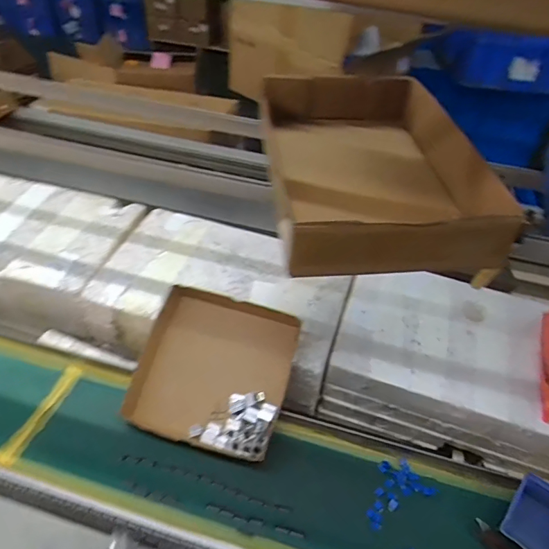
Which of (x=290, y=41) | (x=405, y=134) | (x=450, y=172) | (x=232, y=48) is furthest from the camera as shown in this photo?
(x=232, y=48)

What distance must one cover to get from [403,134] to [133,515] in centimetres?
67.3

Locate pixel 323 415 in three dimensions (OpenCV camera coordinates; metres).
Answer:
(0.090, 0.260, 0.838)

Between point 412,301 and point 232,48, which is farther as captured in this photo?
point 232,48

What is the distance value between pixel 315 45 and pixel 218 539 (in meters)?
1.512

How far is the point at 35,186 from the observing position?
1.070 meters

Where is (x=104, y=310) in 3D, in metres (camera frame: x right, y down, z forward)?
(-0.309, 0.065, 0.827)

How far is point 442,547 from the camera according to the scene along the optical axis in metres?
0.607

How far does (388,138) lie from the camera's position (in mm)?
702

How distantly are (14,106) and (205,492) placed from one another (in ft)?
4.806

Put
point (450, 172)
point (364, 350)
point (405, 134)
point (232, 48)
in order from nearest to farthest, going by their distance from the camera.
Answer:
point (450, 172)
point (405, 134)
point (364, 350)
point (232, 48)

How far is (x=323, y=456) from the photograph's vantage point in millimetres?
696

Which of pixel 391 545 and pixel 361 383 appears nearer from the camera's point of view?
pixel 391 545

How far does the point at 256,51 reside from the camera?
1743mm

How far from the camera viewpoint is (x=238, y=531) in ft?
1.962

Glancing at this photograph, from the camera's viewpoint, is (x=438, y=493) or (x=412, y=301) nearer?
(x=438, y=493)

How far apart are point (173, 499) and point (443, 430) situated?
44.9 centimetres

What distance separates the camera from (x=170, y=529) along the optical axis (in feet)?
1.978

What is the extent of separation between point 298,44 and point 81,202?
3.341ft

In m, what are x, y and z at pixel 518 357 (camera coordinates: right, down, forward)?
(0.409, 0.139, 0.761)

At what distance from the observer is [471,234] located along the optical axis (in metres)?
0.459

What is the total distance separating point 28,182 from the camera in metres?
1.079

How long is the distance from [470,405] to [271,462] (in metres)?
0.321
